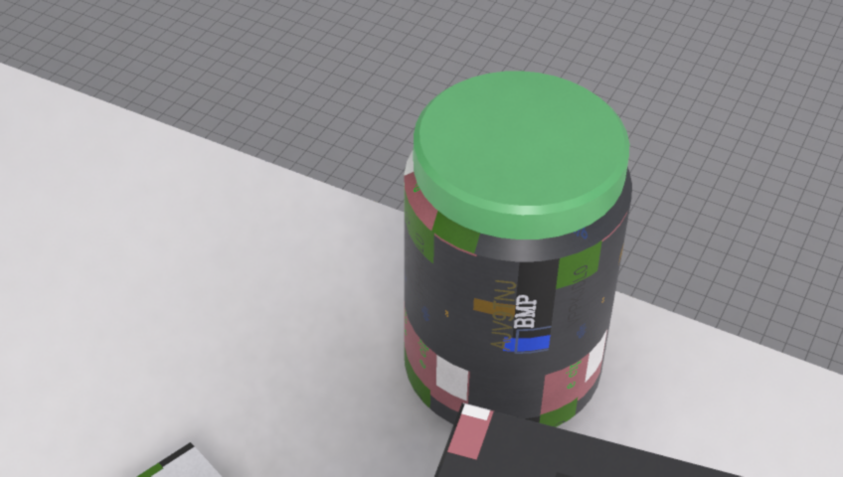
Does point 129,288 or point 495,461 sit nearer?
point 495,461

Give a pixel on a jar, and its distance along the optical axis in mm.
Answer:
[513,245], 418 mm

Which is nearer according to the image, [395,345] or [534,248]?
[534,248]

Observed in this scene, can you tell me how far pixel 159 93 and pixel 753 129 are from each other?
0.74 metres

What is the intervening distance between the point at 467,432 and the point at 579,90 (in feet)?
0.78

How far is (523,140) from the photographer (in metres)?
0.43

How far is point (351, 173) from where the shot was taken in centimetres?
154.0

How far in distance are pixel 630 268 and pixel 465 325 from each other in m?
1.01

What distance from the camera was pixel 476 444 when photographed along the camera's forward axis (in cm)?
22.8

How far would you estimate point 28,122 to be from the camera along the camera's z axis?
24.28 inches

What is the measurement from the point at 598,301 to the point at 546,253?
42 mm

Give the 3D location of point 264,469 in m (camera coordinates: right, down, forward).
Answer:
(-0.058, 0.085, 0.482)

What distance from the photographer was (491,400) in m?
0.47

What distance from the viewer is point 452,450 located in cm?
22.7

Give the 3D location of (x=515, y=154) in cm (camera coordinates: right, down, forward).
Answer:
(3.0, -2.7, 42.4)

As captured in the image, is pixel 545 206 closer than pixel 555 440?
No

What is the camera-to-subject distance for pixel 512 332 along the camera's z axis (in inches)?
17.43

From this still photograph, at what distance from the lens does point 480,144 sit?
1.402ft
